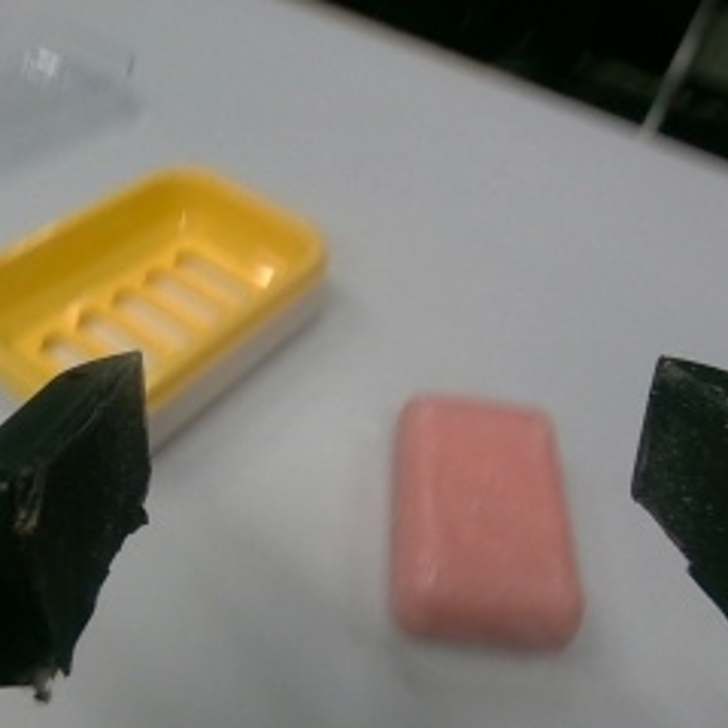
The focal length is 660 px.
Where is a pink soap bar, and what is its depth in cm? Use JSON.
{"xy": [486, 586], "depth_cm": 18.0}
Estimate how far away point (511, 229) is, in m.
0.35
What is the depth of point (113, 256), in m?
0.27
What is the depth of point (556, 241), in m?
0.34
